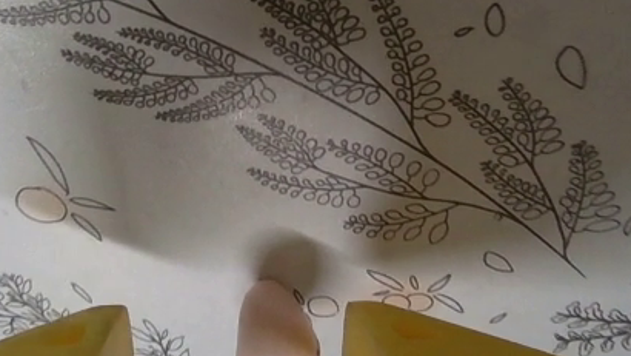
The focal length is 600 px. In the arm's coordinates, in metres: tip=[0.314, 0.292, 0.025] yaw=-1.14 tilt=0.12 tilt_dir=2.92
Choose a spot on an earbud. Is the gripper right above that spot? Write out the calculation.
Earbud: at (276, 336)
Spot straight below the gripper: (239, 318)
Offset right in the picture ≈ 0.006 m
Offset up in the picture ≈ -0.001 m
Picture right, in the arm's axes = (cos(yaw), sin(yaw)) = (cos(-1.14), sin(-1.14)) = (0.418, -0.909)
Picture up, in the arm's axes = (-sin(yaw), cos(yaw)) = (0.909, 0.418)
Move = offset right * picture right + offset up * picture up = 0.006 * (0.418, -0.909) + (-0.001) * (0.909, 0.418) = (0.002, -0.006) m
Goal = tip + move = (0.314, 0.292) + (0.002, -0.006) = (0.316, 0.286) m
Distance to move = sqrt(0.002^2 + (-0.006)^2) = 0.006 m
Lined up (within 0.02 m)? 0.006 < 0.02, so yes
